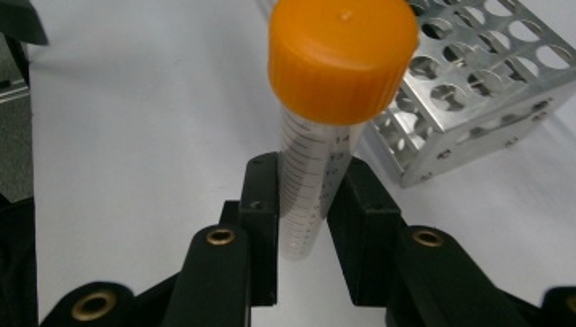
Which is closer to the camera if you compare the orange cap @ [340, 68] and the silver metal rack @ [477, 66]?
The orange cap
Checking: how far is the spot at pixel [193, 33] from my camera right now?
32.2cm
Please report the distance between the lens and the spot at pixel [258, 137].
26.9cm
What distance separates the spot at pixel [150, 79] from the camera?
29.7cm
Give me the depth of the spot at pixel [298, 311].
21.3cm
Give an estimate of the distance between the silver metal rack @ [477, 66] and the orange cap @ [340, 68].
19.6cm
